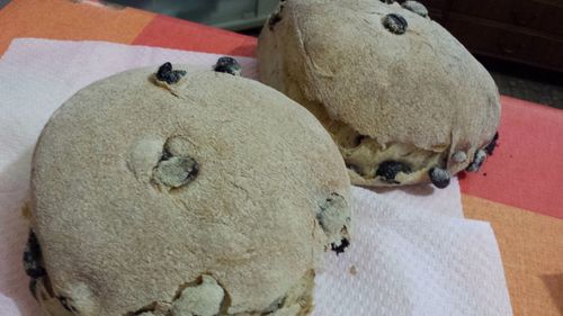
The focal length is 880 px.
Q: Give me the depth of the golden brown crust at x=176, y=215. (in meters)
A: ~0.383 m
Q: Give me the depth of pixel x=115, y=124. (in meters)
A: ~0.406 m
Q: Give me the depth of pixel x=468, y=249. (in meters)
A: ~0.477 m
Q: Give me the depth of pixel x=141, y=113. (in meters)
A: ~0.411 m
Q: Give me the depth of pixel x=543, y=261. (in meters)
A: ~0.502 m
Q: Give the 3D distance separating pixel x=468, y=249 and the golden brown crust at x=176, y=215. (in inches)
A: ~6.9 in
